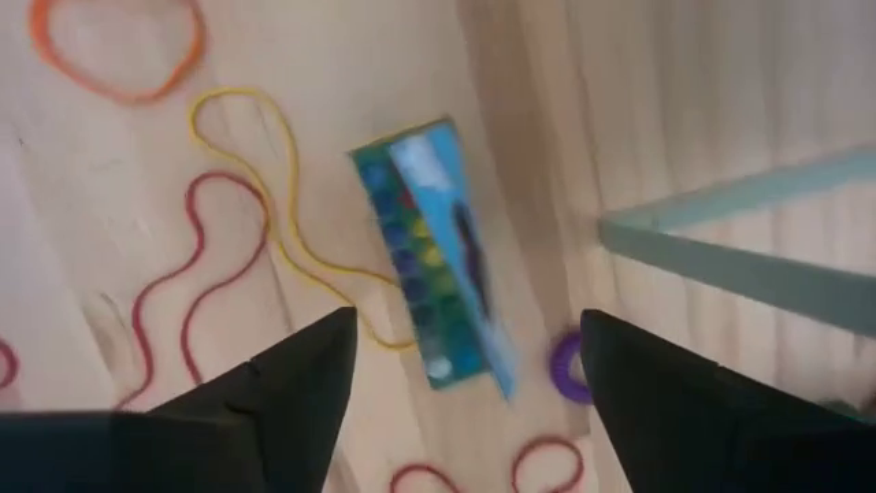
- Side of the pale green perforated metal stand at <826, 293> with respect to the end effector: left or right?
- Right.
